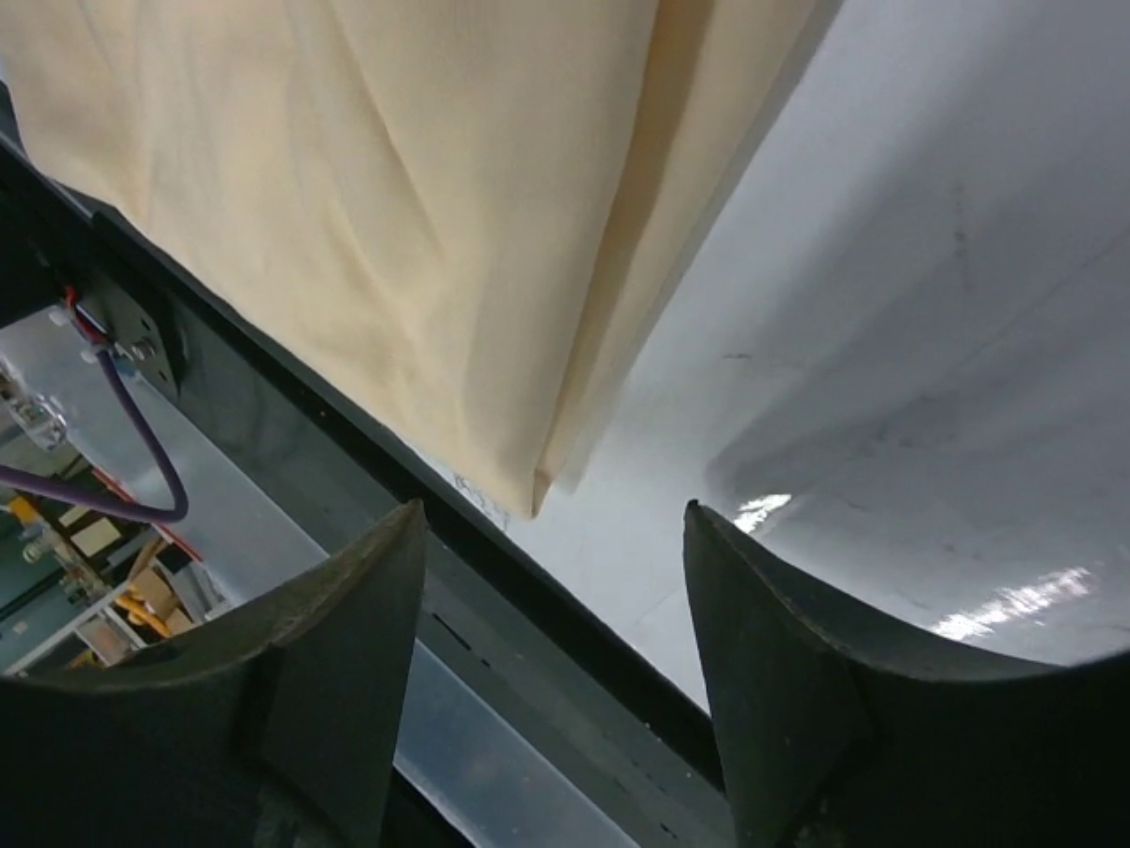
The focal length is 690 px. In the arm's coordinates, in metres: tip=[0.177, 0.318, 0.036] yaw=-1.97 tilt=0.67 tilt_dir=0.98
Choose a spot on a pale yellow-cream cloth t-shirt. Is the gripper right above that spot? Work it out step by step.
Pale yellow-cream cloth t-shirt: at (456, 198)
Going straight down, the gripper lands at: (620, 453)
Offset right in the image ~ -0.016 m
Offset up in the image ~ 0.069 m
Image right, in the arm's axes = (cos(yaw), sin(yaw)) = (cos(-1.97), sin(-1.97)) = (-0.389, -0.921)
Image up, in the arm's axes = (-sin(yaw), cos(yaw)) = (0.921, -0.389)
Move = offset right * image right + offset up * image up = -0.016 * (-0.389, -0.921) + 0.069 * (0.921, -0.389) = (0.070, -0.012) m
Goal = tip + move = (0.177, 0.318) + (0.070, -0.012) = (0.247, 0.306) m
Distance to move = sqrt(0.070**2 + (-0.012)**2) = 0.071 m
Lined up (within 0.02 m)? 0.071 >= 0.02, so no
